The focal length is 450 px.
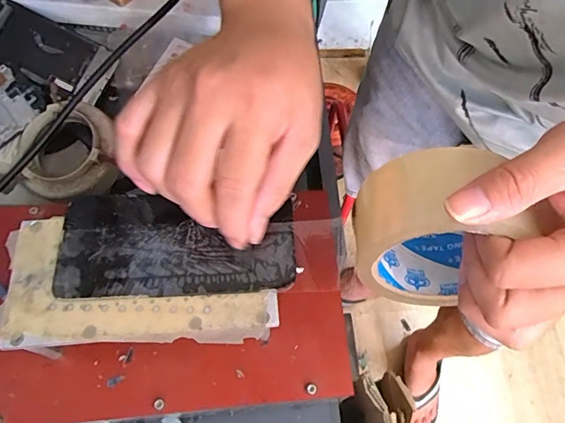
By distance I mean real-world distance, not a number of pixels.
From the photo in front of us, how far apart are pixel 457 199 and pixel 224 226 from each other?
0.130 meters

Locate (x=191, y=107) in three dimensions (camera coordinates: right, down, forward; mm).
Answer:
(-48, -54, 239)

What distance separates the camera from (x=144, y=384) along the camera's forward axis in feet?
1.007

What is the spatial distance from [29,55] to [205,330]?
35.2 centimetres

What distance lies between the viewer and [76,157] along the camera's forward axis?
0.456 m

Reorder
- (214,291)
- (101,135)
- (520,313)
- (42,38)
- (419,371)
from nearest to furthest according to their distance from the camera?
(520,313) → (214,291) → (101,135) → (42,38) → (419,371)

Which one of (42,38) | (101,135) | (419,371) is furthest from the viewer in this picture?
(419,371)

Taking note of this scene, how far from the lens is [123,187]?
0.451 meters

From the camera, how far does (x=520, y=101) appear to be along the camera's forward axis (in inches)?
13.84

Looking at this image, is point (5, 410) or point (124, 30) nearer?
point (5, 410)

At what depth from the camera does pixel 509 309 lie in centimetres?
22.1

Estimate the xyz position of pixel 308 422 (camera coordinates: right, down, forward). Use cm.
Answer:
(2.1, 17.4, 37.2)

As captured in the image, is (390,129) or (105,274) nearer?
(105,274)

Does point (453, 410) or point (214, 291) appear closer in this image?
point (214, 291)

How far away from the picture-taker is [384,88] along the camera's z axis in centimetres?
55.1

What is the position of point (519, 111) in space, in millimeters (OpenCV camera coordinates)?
(228, -96, 424)

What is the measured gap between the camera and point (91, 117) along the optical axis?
41.7 centimetres

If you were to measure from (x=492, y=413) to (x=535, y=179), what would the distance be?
1114 mm

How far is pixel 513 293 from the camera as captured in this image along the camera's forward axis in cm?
22.1

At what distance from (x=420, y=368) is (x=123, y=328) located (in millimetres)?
932

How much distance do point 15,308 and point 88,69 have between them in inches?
10.66

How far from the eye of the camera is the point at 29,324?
269 mm

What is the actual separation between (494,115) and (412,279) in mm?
246
